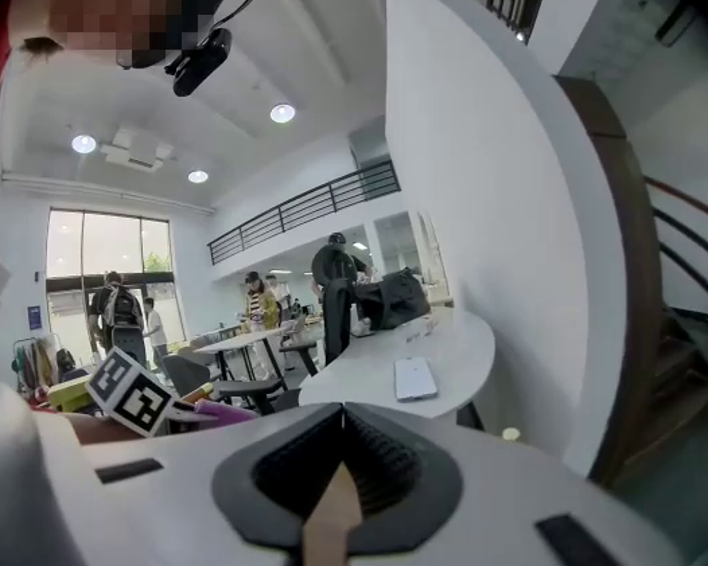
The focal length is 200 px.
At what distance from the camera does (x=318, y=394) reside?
388 mm

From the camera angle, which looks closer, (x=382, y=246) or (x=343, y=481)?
(x=343, y=481)

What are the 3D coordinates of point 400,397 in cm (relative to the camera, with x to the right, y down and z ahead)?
(7.9, 18.7, 30.2)

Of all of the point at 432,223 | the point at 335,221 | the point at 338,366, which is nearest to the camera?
the point at 338,366

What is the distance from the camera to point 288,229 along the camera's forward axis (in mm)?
4447

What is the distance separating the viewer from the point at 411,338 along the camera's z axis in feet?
2.089

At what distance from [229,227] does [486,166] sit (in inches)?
232.96

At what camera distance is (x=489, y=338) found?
1.595 ft

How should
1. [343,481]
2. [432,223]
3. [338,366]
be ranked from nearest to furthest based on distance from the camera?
1. [343,481]
2. [338,366]
3. [432,223]

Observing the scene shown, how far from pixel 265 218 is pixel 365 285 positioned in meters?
4.582

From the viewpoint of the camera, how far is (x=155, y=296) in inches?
141.33

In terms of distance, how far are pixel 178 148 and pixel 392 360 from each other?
6019 mm

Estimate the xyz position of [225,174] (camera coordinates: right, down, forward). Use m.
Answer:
(-3.417, -3.030, 4.665)

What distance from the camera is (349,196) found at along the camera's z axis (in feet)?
13.495

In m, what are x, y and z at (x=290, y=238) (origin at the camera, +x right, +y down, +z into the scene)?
(-1.423, -1.013, 4.430)

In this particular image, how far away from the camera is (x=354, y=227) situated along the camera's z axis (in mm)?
4082

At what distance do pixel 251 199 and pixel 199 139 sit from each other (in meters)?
1.919

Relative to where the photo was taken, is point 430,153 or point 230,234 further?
point 230,234

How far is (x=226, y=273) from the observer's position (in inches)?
195.12

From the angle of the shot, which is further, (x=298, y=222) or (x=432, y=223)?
(x=298, y=222)

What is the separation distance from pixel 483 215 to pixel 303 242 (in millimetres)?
4080

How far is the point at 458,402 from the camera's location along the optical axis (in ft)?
0.851

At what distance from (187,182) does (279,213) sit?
2948mm
